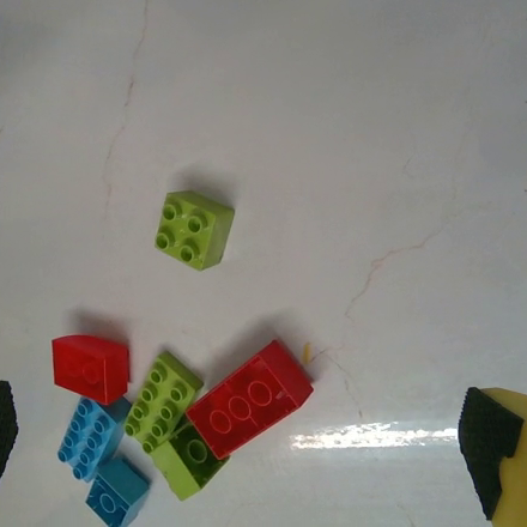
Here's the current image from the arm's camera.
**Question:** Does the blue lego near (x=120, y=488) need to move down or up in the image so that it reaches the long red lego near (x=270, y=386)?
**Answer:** Up.

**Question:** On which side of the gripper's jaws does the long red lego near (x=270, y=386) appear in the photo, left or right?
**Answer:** Right.

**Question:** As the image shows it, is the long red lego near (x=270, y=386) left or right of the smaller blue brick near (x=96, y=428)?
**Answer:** Right.

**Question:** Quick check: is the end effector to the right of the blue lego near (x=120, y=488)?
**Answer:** Yes.

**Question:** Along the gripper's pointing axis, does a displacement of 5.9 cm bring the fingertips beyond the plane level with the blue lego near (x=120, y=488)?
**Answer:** No.

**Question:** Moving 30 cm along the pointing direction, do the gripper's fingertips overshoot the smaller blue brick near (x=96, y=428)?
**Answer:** Yes.

